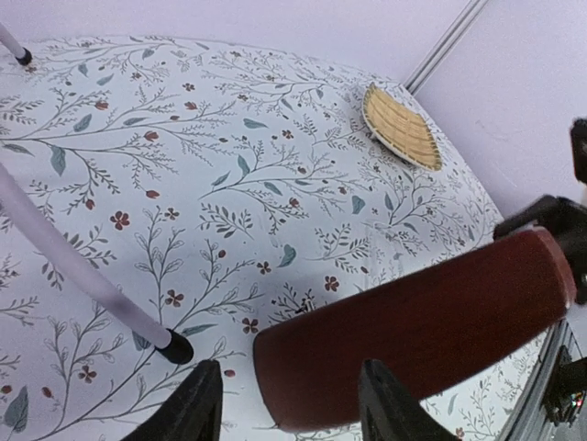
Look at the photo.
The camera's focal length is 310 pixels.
Would you say the spot at (495, 407) or the spot at (94, 44) is farther from the camera?

The spot at (94, 44)

Which of the two, the spot at (195, 378) or the spot at (152, 83), is further from the camera?

The spot at (152, 83)

Camera distance of the spot at (532, 394)? In m, please. A rough figure will do.

0.33 metres

Camera distance of the spot at (480, 94)? In m, please. A rough figure will do.

0.64 metres

How far into the scene is the spot at (162, 162), counting from the camera? In m, please. A rough figure will do.

0.28 metres

